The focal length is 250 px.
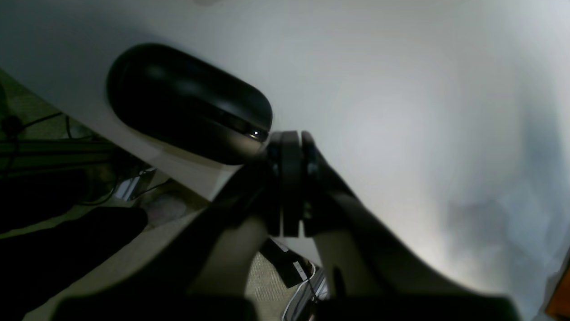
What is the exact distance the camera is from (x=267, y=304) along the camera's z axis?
964mm

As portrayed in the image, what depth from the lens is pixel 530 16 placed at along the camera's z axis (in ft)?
0.73

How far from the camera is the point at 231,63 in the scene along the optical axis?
201 millimetres

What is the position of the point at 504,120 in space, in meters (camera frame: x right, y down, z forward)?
(0.206, -0.037, 0.224)

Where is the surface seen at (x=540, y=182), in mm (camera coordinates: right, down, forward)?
(251, 22, 232)

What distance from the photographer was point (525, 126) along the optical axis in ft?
0.74

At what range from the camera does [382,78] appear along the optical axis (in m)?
0.21

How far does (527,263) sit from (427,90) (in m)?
0.20

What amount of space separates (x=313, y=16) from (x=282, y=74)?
0.06 metres

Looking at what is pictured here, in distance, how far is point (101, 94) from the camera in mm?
193

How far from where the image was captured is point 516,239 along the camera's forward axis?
0.23 meters

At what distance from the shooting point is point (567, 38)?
0.743 ft

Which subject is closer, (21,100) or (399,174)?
(399,174)

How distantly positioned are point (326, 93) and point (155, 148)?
0.485 feet

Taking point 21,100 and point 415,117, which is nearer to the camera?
point 415,117

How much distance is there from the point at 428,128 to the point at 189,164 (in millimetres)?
211

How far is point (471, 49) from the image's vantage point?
21.8cm

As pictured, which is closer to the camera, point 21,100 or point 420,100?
point 420,100

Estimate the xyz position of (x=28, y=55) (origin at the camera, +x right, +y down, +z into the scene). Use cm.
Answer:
(-19.5, -8.0, 18.6)

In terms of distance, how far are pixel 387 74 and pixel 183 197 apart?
2.815 feet

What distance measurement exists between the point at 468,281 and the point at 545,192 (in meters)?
0.12
